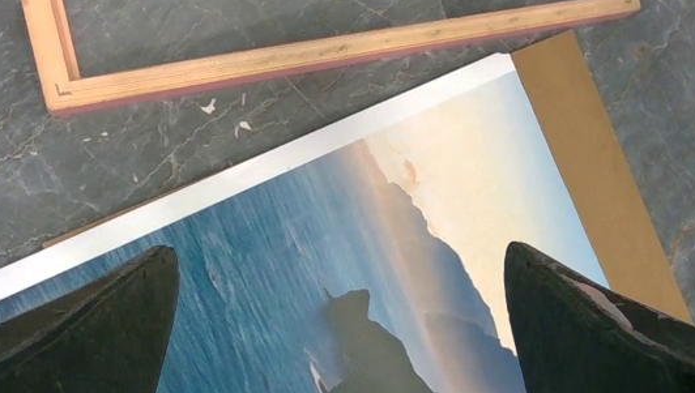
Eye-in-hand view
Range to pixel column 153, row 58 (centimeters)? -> Around 35.1 centimetres
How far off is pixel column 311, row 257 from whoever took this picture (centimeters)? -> Around 36.7 centimetres
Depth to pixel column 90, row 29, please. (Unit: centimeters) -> Around 34.1 centimetres
